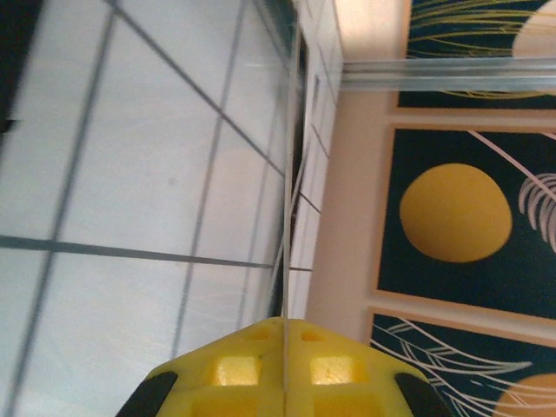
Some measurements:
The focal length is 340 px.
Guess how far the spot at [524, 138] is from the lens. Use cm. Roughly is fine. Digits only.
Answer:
60
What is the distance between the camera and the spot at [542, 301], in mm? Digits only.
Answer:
552
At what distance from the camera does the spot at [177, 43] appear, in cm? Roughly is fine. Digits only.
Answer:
18
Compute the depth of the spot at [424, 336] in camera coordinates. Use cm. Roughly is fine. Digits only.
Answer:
59
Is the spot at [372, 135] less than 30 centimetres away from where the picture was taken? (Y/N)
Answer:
N
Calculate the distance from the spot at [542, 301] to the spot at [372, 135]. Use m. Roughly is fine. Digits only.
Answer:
0.40
